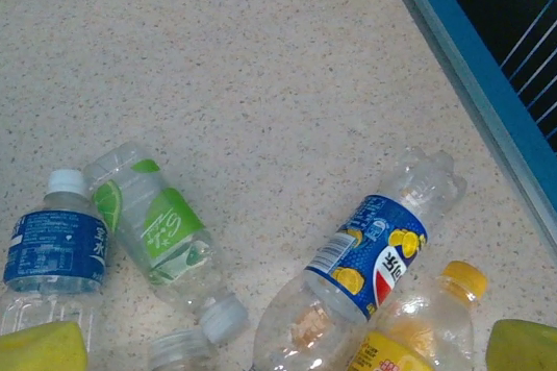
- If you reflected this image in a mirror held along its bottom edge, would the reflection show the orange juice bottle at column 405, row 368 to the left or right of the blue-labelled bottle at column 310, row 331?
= right
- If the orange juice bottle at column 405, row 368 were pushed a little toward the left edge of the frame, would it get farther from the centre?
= no
